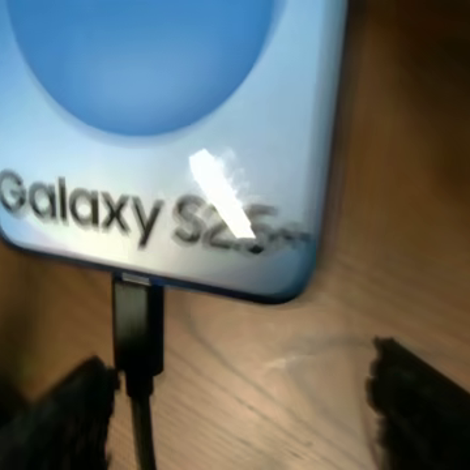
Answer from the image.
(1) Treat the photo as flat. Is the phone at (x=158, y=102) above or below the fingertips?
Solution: The phone at (x=158, y=102) appears above the fingertips in the photo.
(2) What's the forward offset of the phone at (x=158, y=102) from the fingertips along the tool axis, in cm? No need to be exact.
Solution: Approximately 1 centimetre.
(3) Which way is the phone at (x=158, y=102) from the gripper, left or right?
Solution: Left, no doubt.
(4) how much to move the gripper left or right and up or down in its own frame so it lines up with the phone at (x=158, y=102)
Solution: Shift 0.013 m left and 0.060 m up.
